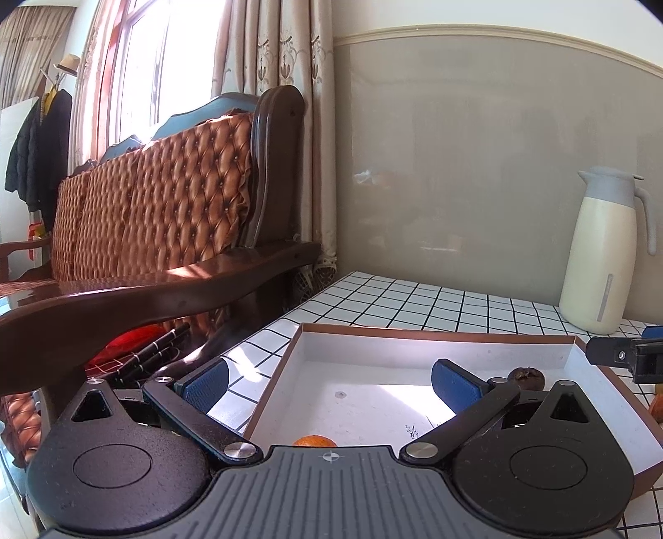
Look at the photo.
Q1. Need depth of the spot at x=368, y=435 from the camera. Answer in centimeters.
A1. Roughly 22.8 centimeters

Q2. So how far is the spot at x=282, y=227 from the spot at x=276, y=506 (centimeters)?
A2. Roughly 59.1 centimeters

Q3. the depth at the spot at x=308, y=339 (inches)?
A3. Roughly 12.7 inches

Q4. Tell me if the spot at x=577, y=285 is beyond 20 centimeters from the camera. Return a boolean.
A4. True

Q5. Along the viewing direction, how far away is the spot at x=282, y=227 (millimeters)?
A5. Roughly 607 millimeters

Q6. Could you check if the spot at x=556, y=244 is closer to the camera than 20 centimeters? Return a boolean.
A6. False

